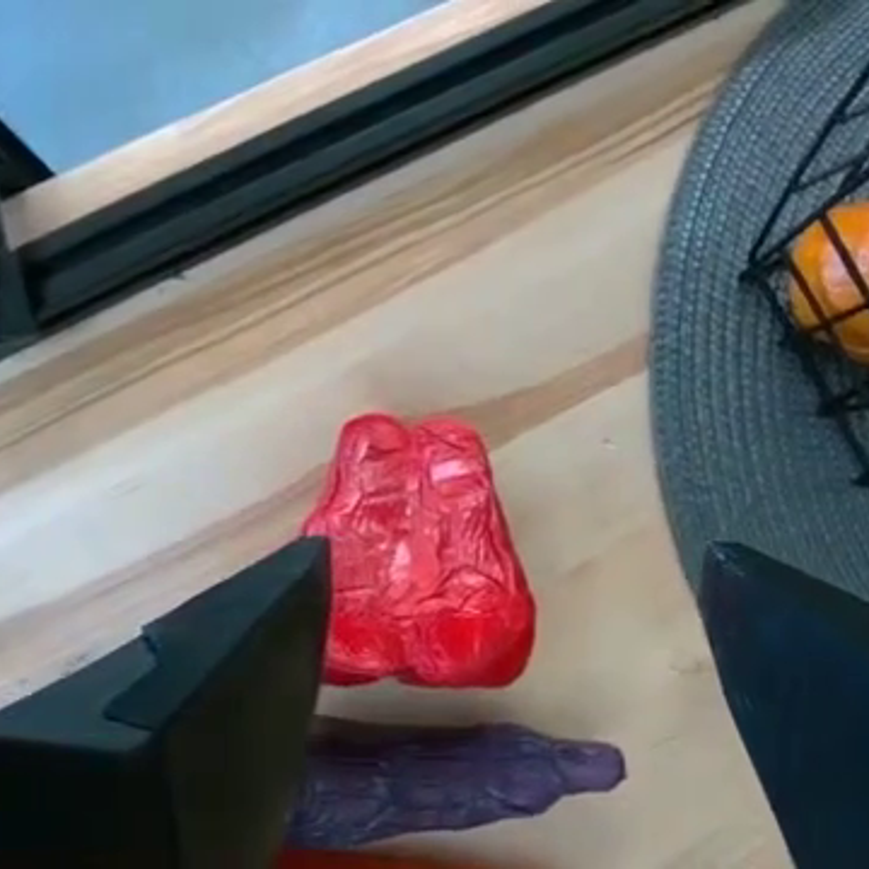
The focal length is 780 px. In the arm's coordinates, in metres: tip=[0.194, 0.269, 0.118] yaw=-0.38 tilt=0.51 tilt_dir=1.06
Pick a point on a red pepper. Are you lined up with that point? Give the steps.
Red pepper: at (421, 553)
Where the gripper would land: (482, 573)
Offset right in the image: about -0.014 m
Offset up in the image: about 0.005 m
Image right, in the arm's axes = (cos(yaw), sin(yaw)) = (cos(-0.38), sin(-0.38)) = (0.929, -0.371)
Image up, in the arm's axes = (-sin(yaw), cos(yaw)) = (0.371, 0.929)
Move = offset right * image right + offset up * image up = -0.014 * (0.929, -0.371) + 0.005 * (0.371, 0.929) = (-0.011, 0.010) m
Goal = tip + move = (0.194, 0.269) + (-0.011, 0.010) = (0.183, 0.279) m
Distance to move = sqrt((-0.011)^2 + 0.010^2) = 0.015 m
Lined up (within 0.02 m)? 0.015 < 0.02, so yes
